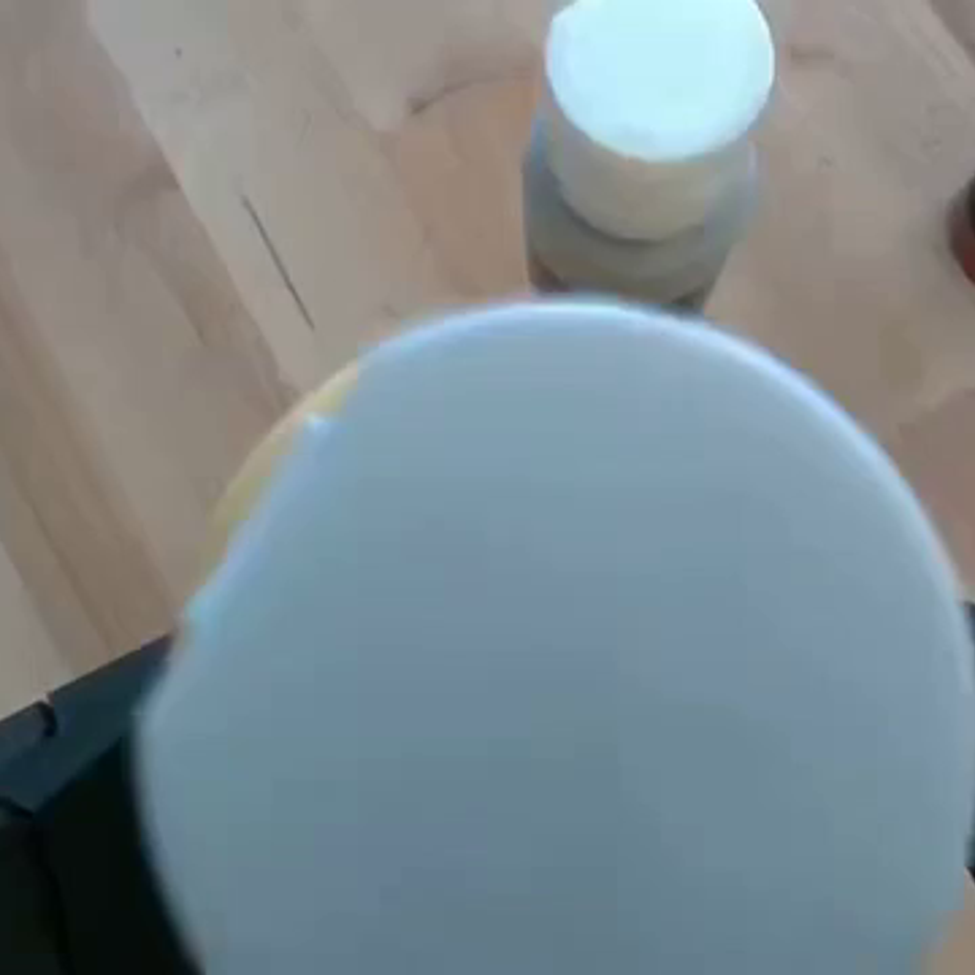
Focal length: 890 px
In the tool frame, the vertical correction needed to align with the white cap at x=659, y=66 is 6 cm up.
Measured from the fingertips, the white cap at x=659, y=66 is 7 cm away.
